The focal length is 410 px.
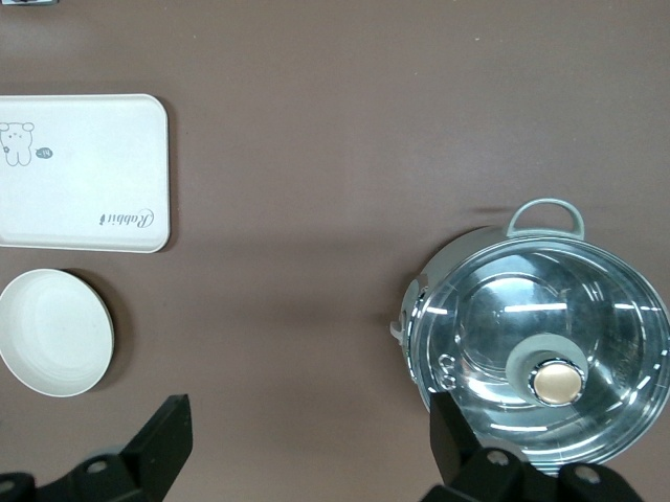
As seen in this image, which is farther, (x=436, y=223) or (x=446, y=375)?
(x=436, y=223)

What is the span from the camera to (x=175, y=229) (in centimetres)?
57.7

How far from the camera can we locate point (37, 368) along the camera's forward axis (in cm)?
62.8

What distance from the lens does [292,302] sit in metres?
0.565

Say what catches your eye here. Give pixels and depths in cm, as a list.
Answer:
- plate (52,333): 62.6 cm
- tray (81,172): 58.6 cm

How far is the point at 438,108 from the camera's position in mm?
505

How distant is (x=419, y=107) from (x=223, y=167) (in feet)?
0.892

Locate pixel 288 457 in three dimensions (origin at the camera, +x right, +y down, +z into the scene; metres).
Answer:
(-0.073, 0.303, 0.595)

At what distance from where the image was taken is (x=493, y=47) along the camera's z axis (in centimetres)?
48.7

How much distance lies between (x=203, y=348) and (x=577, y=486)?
57.0cm

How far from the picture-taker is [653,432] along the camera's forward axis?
1.685 feet

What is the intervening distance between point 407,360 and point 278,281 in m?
0.216

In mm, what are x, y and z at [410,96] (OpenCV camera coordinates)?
(92, -196, 508)

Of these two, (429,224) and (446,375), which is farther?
(429,224)

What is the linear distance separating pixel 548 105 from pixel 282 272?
397 millimetres

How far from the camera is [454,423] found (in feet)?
0.401

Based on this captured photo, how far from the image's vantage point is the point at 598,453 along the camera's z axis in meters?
0.398

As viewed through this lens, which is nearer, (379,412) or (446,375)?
(446,375)
